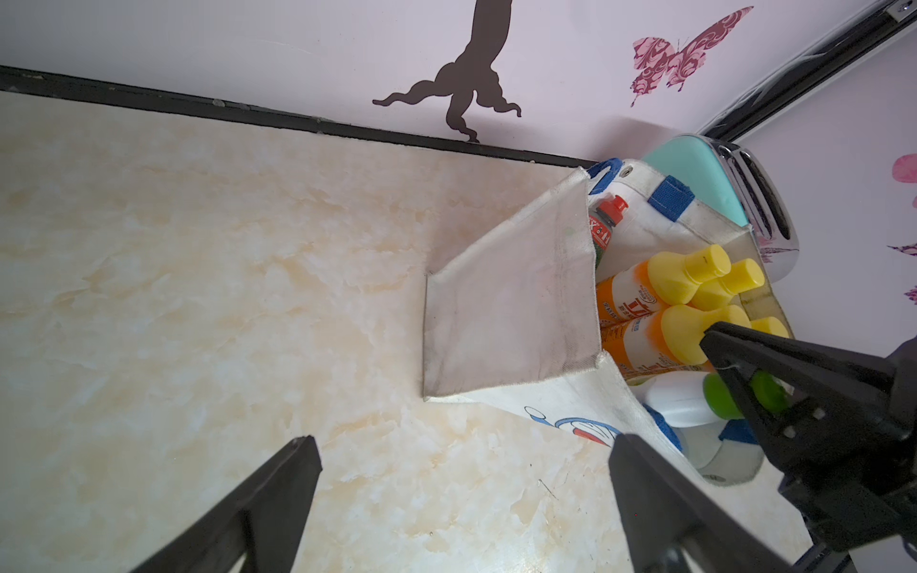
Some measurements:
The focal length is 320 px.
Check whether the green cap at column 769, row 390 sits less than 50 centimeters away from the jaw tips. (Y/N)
Y.

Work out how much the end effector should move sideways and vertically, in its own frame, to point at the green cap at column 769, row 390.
Right: 19.9 centimeters, then down: 6.8 centimeters.

